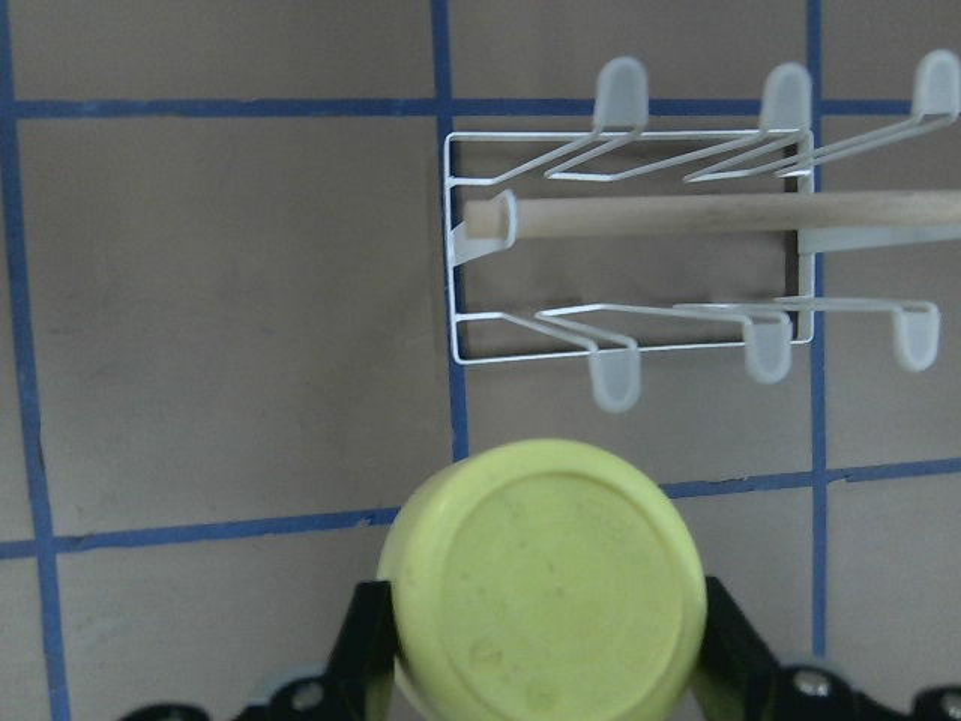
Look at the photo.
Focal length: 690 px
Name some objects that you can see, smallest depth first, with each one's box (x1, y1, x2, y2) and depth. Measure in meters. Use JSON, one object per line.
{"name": "wooden rod", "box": [464, 191, 961, 239], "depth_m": 0.258}
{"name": "white wire rack", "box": [443, 50, 961, 412], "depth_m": 0.416}

